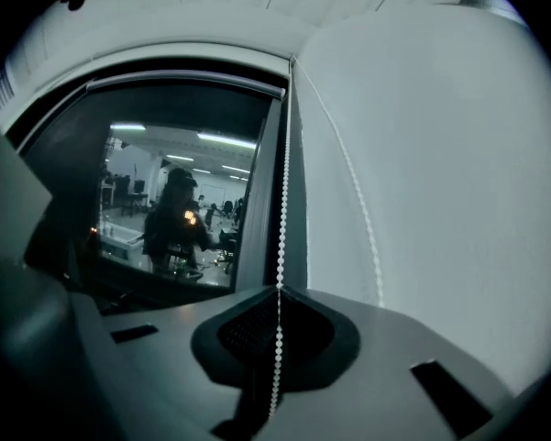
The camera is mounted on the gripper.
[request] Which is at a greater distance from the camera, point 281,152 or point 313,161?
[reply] point 281,152
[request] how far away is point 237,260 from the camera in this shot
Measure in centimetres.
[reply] 15.2
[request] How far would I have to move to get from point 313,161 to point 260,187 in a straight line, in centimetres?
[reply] 8.4
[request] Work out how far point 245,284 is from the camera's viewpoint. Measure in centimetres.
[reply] 14.7
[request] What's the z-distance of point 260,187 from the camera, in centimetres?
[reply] 19.6
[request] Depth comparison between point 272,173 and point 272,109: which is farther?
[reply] point 272,109
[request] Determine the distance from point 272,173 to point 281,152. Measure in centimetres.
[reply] 5.7
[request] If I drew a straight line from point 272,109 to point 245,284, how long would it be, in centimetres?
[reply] 39.0
